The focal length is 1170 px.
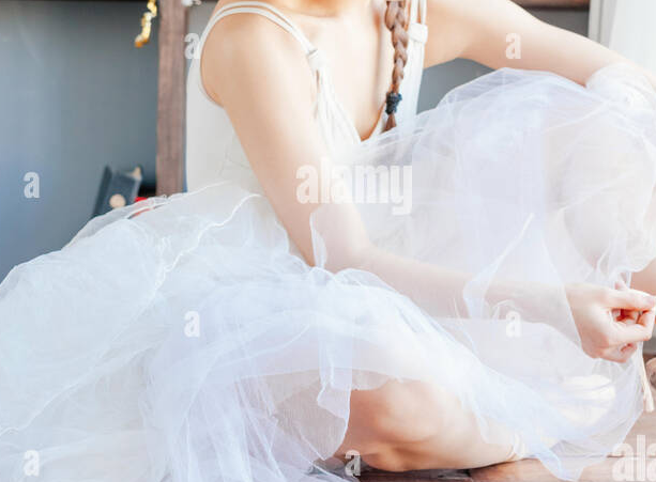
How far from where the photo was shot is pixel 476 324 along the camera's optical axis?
113 cm

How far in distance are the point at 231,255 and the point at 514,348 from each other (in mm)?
302

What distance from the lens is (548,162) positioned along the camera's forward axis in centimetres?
118

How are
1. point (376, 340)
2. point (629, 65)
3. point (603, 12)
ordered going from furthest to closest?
1. point (603, 12)
2. point (629, 65)
3. point (376, 340)

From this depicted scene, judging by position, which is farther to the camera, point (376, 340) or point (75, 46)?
point (75, 46)

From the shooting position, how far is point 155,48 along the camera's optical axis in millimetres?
2405

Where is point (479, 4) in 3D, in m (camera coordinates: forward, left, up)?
(1.41, -0.18, 0.29)

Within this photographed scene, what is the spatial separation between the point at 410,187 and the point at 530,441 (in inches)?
12.0

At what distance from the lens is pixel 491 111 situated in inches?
48.2

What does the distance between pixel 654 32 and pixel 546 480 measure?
0.93 meters

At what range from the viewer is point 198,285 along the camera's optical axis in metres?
1.16

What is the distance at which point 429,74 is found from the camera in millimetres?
2440

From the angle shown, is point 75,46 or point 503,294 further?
point 75,46

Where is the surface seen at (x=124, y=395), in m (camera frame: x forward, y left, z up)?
(1.15, 0.20, -0.15)

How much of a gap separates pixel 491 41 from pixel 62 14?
1266 mm

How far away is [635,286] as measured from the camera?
1219 millimetres

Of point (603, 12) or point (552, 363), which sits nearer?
point (552, 363)

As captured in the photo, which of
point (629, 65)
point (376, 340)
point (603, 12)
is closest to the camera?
point (376, 340)

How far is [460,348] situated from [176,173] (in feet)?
3.96

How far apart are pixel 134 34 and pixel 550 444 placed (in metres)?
1.53

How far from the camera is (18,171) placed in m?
2.43

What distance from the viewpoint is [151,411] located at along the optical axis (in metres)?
1.11

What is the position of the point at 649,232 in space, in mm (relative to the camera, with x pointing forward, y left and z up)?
(1119, -310, 8)
